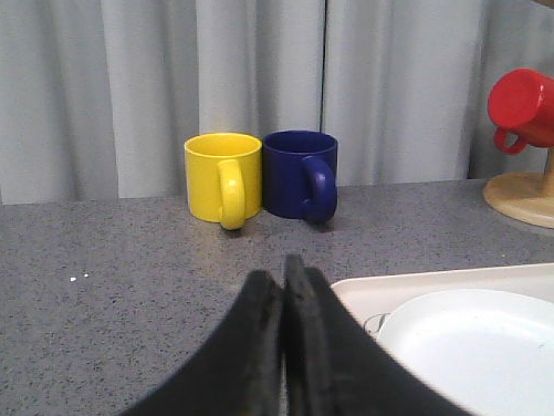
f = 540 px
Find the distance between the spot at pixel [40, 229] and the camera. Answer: The spot at pixel [40, 229] sits about 60.6 centimetres away.
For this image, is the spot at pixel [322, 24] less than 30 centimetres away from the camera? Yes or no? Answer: No.
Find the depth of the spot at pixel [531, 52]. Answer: About 67.4 centimetres from the camera.
